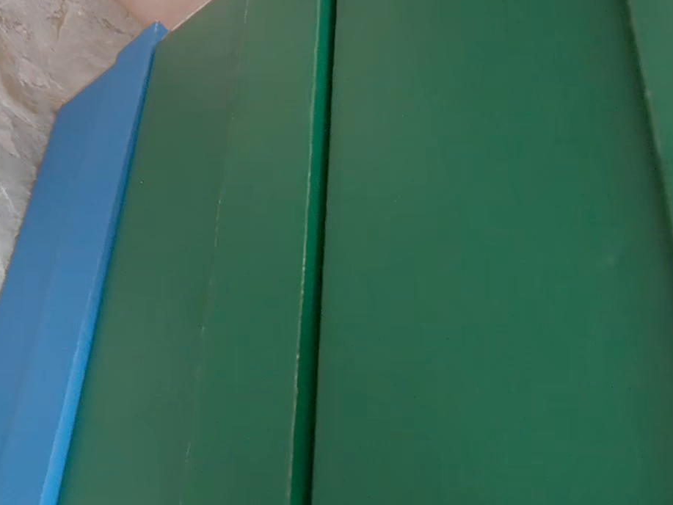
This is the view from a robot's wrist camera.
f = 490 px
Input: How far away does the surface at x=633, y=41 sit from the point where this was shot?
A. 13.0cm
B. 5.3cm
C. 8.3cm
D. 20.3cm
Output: A
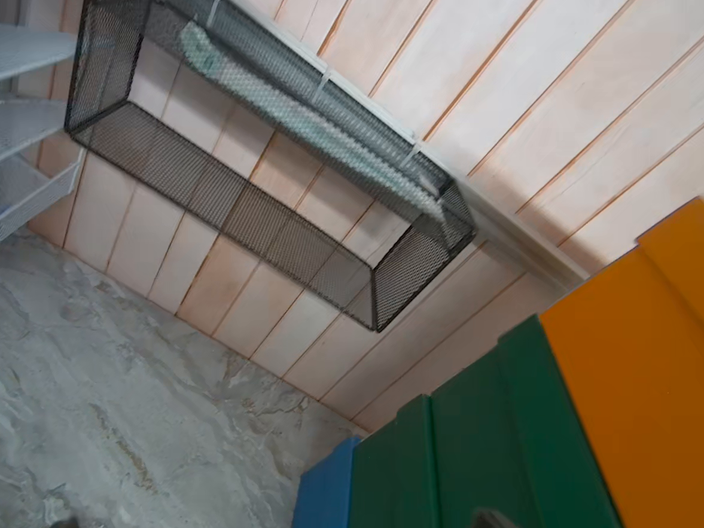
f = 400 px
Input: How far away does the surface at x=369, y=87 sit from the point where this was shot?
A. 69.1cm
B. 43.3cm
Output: B
